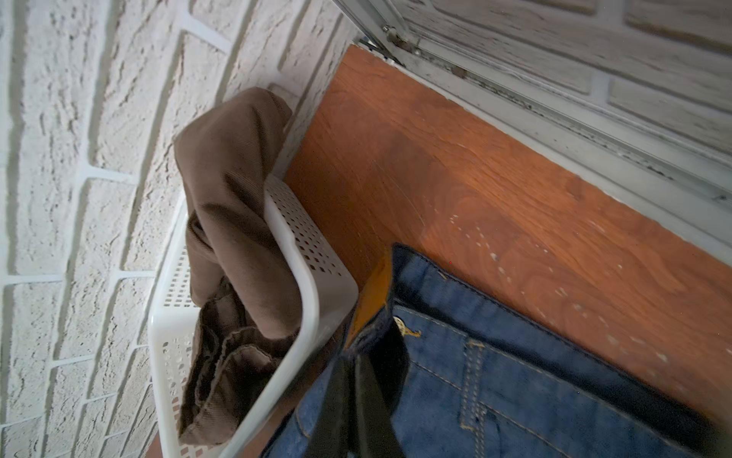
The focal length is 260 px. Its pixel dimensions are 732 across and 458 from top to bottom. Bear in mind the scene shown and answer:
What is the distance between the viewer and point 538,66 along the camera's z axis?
201mm

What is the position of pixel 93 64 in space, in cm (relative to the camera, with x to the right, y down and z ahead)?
(-22.3, -12.9, 22.1)

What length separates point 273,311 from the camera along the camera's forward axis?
16.2 cm

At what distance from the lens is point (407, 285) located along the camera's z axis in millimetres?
230

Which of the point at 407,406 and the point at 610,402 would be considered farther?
the point at 407,406

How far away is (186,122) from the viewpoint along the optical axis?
0.287 meters

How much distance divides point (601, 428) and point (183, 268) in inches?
18.45

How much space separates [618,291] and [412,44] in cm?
30.2

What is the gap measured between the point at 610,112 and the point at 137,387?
81.5 cm

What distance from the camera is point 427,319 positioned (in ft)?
0.693

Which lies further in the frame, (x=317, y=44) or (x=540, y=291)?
(x=317, y=44)

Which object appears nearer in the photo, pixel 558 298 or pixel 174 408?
pixel 558 298

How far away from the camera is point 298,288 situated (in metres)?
0.179

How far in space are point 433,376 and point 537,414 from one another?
2.66 inches

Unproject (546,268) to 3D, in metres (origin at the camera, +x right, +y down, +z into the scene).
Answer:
(0.133, 0.029, 0.176)

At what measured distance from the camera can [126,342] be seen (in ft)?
1.417

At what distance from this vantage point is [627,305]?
0.150 meters

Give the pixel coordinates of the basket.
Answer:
(309,258)
